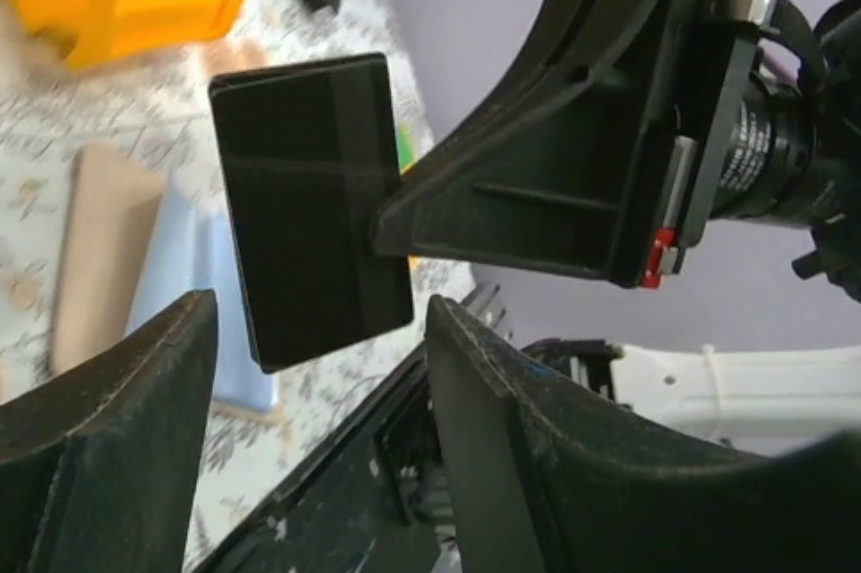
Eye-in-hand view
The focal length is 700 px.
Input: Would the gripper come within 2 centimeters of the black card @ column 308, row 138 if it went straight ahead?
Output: Yes.
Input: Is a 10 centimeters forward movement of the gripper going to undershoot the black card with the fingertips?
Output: No.
